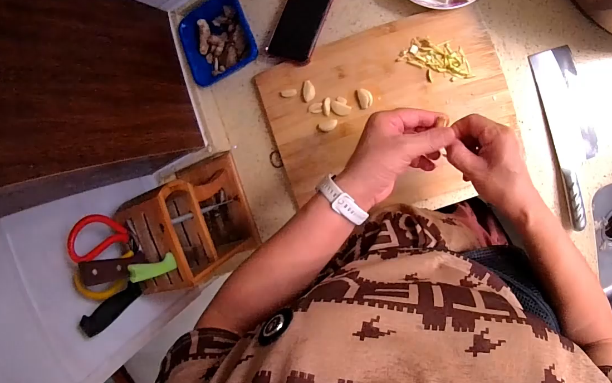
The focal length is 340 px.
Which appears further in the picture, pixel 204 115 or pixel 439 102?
pixel 204 115

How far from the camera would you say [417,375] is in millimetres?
184

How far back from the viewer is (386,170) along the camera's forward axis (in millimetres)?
335

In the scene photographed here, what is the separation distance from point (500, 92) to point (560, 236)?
26.1 centimetres

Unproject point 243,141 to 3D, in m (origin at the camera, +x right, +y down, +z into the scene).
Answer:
(-0.111, -0.088, 0.599)

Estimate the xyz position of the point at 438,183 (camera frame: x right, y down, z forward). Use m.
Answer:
(0.211, -0.012, 0.520)

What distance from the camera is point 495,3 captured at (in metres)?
0.434

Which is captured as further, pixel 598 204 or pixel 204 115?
pixel 598 204

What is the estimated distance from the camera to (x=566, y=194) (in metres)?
0.442

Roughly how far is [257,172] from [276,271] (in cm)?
29.1

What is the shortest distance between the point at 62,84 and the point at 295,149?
1.214 feet

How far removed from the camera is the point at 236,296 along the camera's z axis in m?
0.342

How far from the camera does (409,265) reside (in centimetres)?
32.0

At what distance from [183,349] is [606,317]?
433 mm

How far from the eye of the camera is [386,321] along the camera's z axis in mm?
224

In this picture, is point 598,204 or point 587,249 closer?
point 587,249

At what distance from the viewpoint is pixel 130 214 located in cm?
43.9

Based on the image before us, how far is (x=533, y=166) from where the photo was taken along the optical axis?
46.8 centimetres

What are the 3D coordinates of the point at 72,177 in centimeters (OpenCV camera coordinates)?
(-29.9, -1.8, 36.1)

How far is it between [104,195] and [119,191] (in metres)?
0.037

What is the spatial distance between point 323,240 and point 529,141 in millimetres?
379
